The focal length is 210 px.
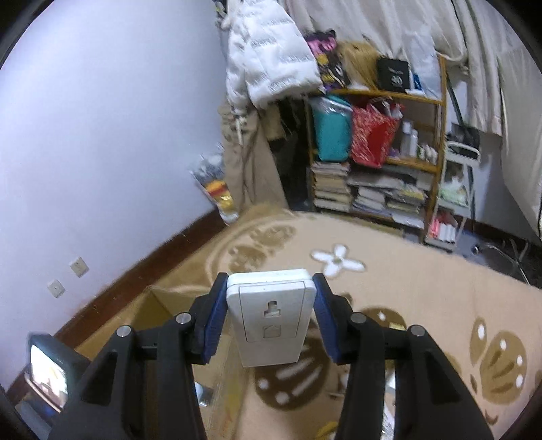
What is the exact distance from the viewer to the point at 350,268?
37.6 cm

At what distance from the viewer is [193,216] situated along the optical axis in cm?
126.0

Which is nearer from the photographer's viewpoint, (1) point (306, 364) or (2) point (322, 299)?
(2) point (322, 299)

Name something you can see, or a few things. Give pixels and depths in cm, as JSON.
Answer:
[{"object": "rug", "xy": [406, 288], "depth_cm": 31.1}, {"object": "white plug", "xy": [271, 322], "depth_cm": 10.9}]

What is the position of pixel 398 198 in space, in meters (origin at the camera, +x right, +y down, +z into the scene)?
(0.655, -0.136, 0.917)

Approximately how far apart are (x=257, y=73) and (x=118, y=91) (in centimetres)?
71.1

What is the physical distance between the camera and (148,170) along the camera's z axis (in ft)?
3.085

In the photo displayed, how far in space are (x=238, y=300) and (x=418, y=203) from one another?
1.099 metres

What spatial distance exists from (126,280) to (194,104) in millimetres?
1091

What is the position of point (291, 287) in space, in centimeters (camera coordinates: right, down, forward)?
(1.1, 3.2, 10.2)

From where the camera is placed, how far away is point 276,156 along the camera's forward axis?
113.5 cm

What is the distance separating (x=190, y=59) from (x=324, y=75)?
0.786 meters

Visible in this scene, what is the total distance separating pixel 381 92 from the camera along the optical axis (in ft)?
2.184

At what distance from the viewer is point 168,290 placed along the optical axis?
24.9 cm

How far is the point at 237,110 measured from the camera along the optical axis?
0.893m

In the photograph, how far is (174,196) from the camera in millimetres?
1112

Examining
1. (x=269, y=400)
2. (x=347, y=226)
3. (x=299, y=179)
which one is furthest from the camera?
(x=299, y=179)

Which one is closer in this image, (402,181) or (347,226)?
(347,226)
